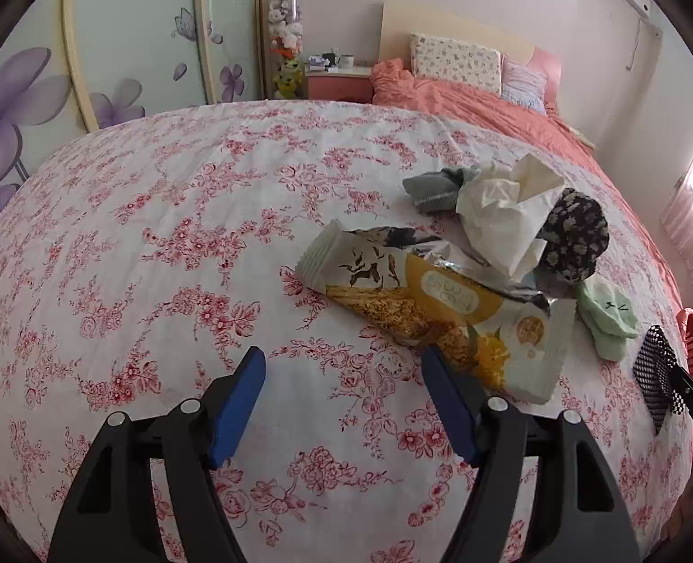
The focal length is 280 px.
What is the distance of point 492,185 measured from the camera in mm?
117

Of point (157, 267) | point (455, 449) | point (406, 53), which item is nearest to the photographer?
point (455, 449)

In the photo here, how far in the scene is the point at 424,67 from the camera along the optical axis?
1346 mm

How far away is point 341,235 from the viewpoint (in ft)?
0.47

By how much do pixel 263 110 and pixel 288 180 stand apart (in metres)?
0.18

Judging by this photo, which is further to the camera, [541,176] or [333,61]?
[333,61]

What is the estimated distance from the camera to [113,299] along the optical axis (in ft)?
0.43

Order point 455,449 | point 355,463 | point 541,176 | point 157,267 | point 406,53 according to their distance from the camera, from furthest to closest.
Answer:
1. point 406,53
2. point 157,267
3. point 541,176
4. point 355,463
5. point 455,449

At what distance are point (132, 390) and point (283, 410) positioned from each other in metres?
0.08

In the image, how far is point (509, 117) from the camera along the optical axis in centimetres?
118.7

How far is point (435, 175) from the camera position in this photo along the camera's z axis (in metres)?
0.18

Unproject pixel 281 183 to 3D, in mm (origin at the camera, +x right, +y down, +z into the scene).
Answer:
(-50, -76, 201)

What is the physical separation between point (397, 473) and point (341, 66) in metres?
2.09

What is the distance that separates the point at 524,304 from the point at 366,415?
8.8cm

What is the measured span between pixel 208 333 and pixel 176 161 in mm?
204

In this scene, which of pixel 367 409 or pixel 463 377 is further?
pixel 367 409

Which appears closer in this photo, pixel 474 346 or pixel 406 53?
pixel 474 346

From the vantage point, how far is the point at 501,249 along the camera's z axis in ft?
0.33

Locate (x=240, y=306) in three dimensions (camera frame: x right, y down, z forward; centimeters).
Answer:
(-5.6, 1.3, 13.8)

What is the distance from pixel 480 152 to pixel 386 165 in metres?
0.13

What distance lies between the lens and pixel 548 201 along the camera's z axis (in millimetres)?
112

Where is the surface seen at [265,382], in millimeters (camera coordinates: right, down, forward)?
(-36, 46, 117)

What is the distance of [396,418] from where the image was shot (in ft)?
0.36
